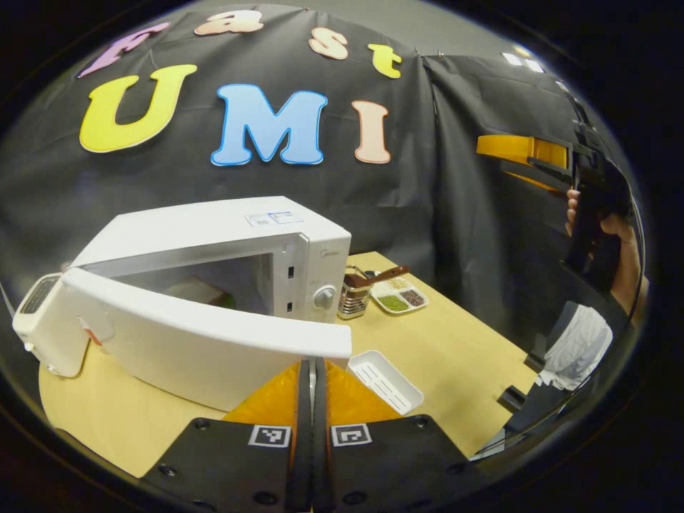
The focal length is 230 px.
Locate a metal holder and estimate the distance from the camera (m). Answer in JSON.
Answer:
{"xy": [354, 293], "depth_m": 0.518}

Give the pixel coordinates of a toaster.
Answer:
[45, 328]

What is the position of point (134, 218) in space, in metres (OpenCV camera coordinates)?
(-0.415, -0.094, 0.312)

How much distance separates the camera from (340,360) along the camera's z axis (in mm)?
142

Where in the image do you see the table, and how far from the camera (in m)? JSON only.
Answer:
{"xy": [457, 348], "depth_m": 0.491}

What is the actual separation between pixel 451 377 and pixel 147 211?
0.80m

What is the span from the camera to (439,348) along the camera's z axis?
492 mm

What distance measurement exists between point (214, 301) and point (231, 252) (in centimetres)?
20.5

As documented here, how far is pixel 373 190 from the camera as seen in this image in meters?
0.85

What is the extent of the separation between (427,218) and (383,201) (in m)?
0.27

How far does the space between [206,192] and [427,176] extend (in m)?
0.90

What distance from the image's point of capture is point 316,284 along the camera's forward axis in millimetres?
377

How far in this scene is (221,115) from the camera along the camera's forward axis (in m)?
0.45

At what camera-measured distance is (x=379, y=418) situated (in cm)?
7.2

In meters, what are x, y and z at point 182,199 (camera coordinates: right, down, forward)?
(-0.430, -0.182, 0.492)

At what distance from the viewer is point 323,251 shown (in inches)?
13.58

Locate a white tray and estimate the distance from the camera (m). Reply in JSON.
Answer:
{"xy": [387, 380], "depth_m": 0.371}

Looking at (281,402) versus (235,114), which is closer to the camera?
(281,402)

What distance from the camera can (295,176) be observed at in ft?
2.20

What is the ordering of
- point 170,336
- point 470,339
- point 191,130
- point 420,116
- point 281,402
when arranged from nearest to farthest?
1. point 281,402
2. point 170,336
3. point 191,130
4. point 470,339
5. point 420,116

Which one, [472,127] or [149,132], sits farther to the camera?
[472,127]
